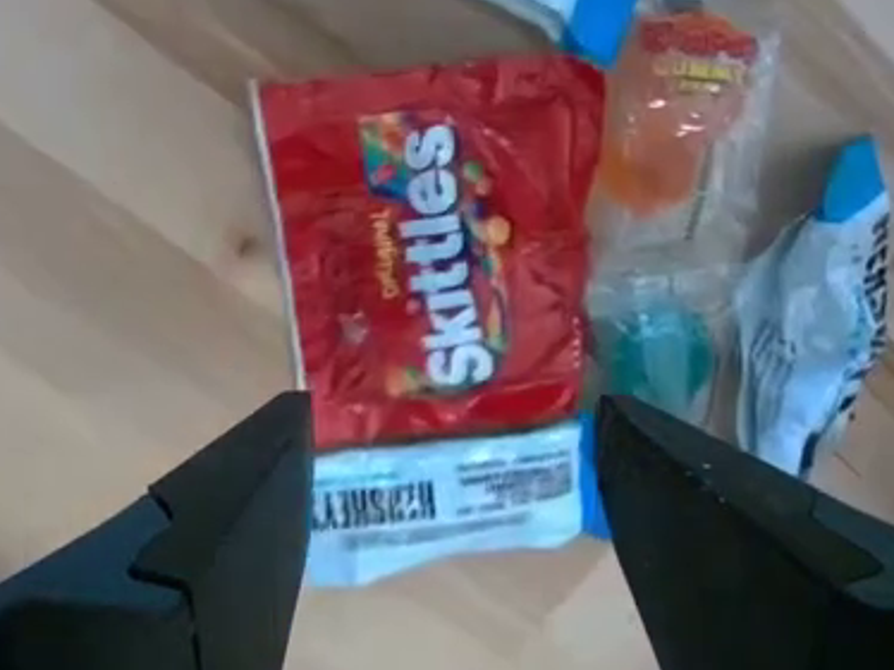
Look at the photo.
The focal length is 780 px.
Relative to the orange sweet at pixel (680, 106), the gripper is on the left.
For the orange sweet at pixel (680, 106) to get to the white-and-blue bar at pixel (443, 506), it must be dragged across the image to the left.
